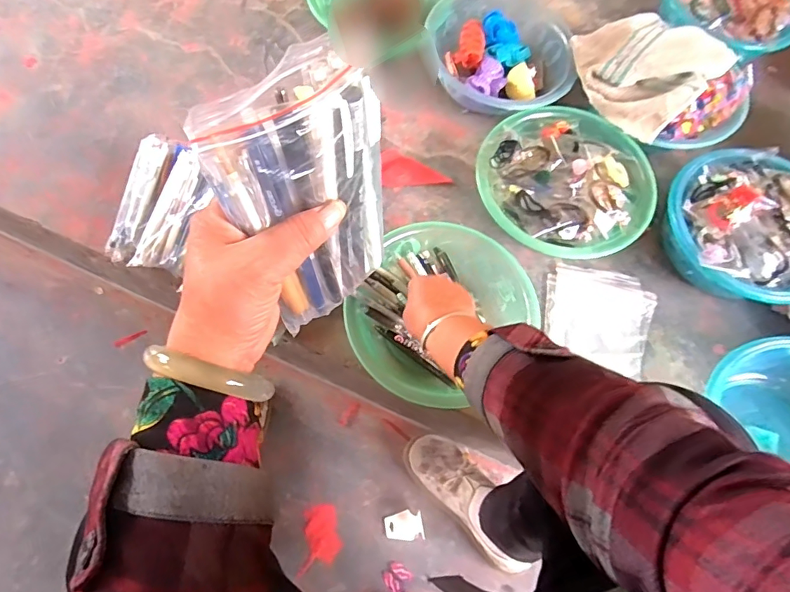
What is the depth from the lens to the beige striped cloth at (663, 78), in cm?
68.2
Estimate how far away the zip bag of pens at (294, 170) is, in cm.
27.1
